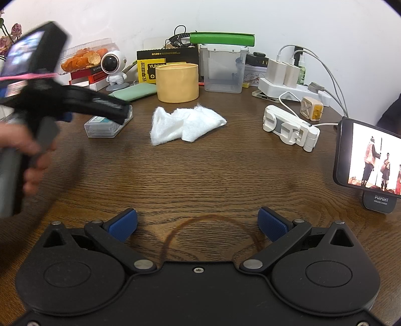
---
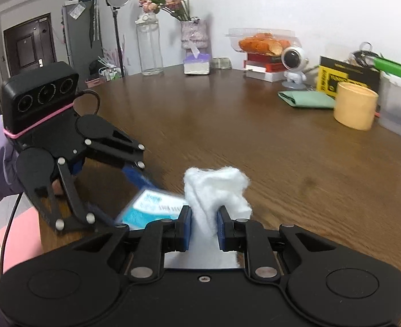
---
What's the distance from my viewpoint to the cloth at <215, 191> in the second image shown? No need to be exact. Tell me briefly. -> About 6 inches from the camera.
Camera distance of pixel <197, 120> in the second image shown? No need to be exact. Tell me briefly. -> About 16 inches from the camera.
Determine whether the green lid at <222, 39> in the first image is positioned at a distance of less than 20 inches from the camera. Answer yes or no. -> yes
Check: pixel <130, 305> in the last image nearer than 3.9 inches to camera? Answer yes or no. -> yes
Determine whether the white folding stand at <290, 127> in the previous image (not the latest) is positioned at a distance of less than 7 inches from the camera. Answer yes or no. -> no
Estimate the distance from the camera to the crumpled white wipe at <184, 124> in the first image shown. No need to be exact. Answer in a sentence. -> I'd say 10 inches.
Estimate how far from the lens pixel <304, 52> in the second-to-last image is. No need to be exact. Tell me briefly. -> 18 inches, roughly.
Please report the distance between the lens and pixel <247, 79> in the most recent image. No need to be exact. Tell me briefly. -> Somewhere near 27 inches.
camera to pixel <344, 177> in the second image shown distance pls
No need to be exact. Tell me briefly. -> About 9 inches.
